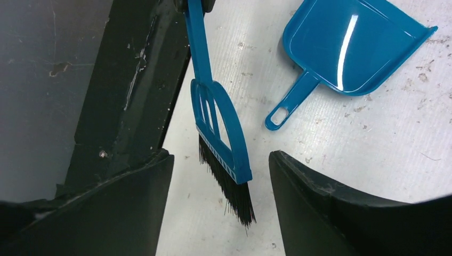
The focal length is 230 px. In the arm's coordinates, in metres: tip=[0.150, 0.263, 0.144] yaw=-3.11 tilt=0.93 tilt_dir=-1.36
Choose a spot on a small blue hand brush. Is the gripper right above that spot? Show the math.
Small blue hand brush: at (228, 161)
Spot straight below the gripper: (219, 156)
Gap right in the picture ≈ 0.008 m
Gap up in the picture ≈ -0.001 m
Picture right, in the arm's axes = (cos(yaw), sin(yaw)) = (cos(-3.11), sin(-3.11)) = (-1.000, -0.032)
Picture up, in the arm's axes = (-sin(yaw), cos(yaw)) = (0.032, -1.000)
Move = gap right × picture right + gap up × picture up = 0.008 × (-1.000, -0.032) + (-0.001) × (0.032, -1.000) = (-0.008, 0.001) m
New position = tip + move = (0.150, 0.263) + (-0.008, 0.001) = (0.142, 0.264) m
Distance to move = √((-0.008)² + 0.001²) = 0.008 m
Lined up (within 0.02 m)? 0.008 < 0.02, so yes
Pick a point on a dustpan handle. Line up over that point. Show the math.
Dustpan handle: at (306, 82)
Spot straight below the gripper: (219, 156)
Gap right in the picture ≈ 0.068 m
Gap up in the picture ≈ 0.072 m
Picture right, in the arm's axes = (cos(yaw), sin(yaw)) = (cos(-3.11), sin(-3.11)) = (-1.000, -0.032)
Picture up, in the arm's axes = (-sin(yaw), cos(yaw)) = (0.032, -1.000)
Move = gap right × picture right + gap up × picture up = 0.068 × (-1.000, -0.032) + 0.072 × (0.032, -1.000) = (-0.066, -0.074) m
New position = tip + move = (0.150, 0.263) + (-0.066, -0.074) = (0.084, 0.189) m
Distance to move = √((-0.066)² + (-0.074)²) = 0.099 m
Lined up already (within 0.02 m)? 0.099 ≥ 0.02, so no
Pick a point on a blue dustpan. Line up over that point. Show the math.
Blue dustpan: at (352, 38)
Spot straight below the gripper: (219, 156)
Gap right in the picture ≈ 0.120 m
Gap up in the picture ≈ 0.121 m
Picture right, in the arm's axes = (cos(yaw), sin(yaw)) = (cos(-3.11), sin(-3.11)) = (-1.000, -0.032)
Picture up, in the arm's axes = (-sin(yaw), cos(yaw)) = (0.032, -1.000)
Move = gap right × picture right + gap up × picture up = 0.120 × (-1.000, -0.032) + 0.121 × (0.032, -1.000) = (-0.116, -0.125) m
New position = tip + move = (0.150, 0.263) + (-0.116, -0.125) = (0.034, 0.138) m
Distance to move = √((-0.116)² + (-0.125)²) = 0.171 m
Lined up already (within 0.02 m)? 0.171 ≥ 0.02, so no
